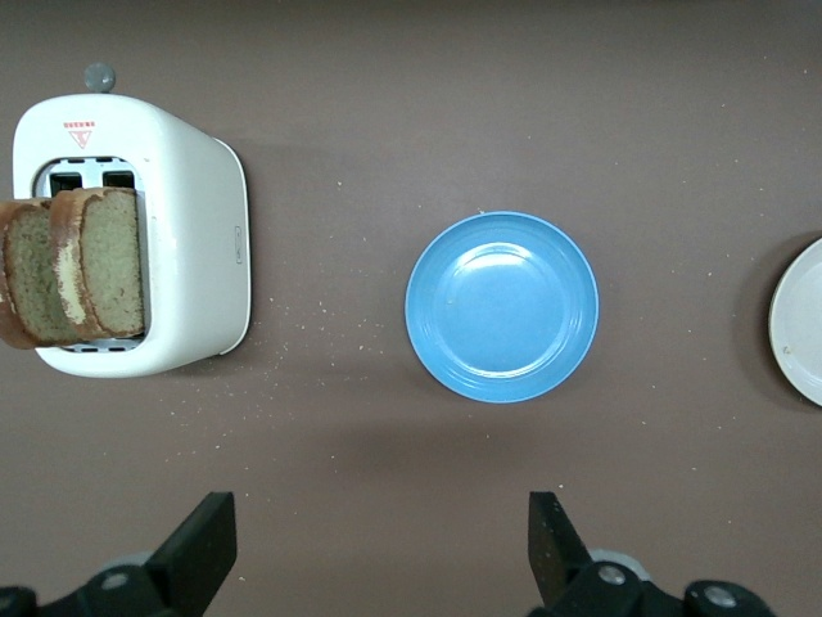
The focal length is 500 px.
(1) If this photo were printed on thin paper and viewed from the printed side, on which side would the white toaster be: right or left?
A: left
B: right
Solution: A
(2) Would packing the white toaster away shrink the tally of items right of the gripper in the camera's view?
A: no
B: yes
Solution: A
